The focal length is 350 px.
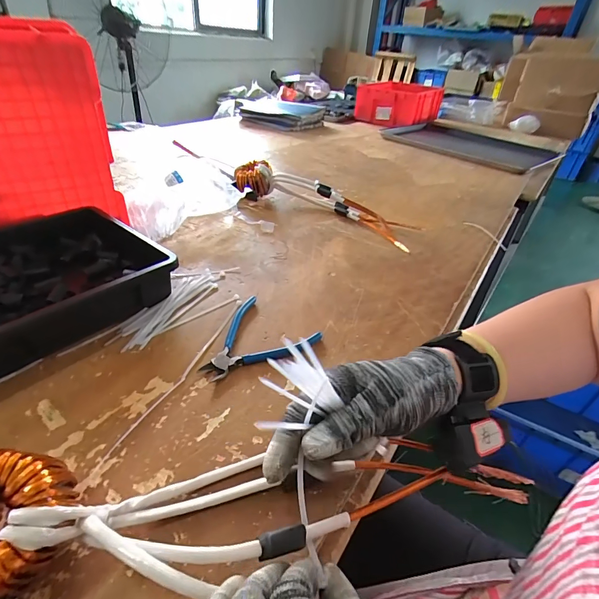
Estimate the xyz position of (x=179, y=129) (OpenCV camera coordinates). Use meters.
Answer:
(-0.467, -0.661, 1.379)

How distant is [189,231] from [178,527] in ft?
1.687

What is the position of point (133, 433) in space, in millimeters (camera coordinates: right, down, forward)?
(-156, 127, 334)

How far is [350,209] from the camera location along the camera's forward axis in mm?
753

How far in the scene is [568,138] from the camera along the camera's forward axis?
1.660 metres

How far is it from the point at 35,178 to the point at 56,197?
35 millimetres

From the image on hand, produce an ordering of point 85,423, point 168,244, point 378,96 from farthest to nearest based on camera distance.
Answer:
1. point 378,96
2. point 168,244
3. point 85,423

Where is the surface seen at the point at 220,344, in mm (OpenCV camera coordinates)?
(-98, 56, 442)

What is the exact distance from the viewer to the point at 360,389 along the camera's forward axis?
0.249 meters

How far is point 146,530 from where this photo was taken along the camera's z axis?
268mm

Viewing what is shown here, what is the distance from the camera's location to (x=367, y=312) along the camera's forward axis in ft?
1.653

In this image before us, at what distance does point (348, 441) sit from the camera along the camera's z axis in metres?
0.237

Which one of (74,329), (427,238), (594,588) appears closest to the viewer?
(594,588)

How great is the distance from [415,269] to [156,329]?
421mm

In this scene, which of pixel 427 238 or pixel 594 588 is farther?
pixel 427 238

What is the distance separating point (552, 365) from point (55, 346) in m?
0.512

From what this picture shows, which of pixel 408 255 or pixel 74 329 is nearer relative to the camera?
pixel 74 329

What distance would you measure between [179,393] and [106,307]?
152mm

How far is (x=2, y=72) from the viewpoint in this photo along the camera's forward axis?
44.6cm

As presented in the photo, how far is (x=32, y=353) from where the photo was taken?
39.1 centimetres

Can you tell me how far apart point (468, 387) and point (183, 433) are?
0.256 meters

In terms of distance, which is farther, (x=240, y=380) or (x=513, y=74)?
(x=513, y=74)

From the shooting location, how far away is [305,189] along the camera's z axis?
0.781 m
